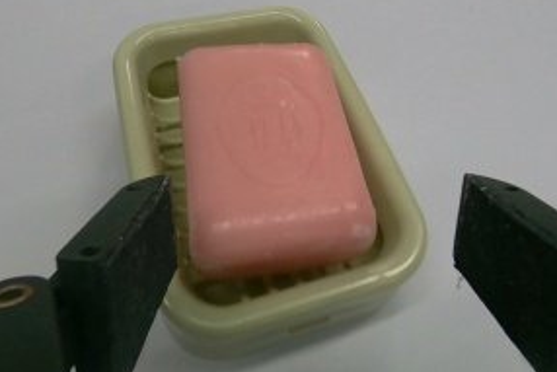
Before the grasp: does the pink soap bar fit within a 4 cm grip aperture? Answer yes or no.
No.
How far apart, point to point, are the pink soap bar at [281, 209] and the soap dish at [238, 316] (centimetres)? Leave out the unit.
3.1
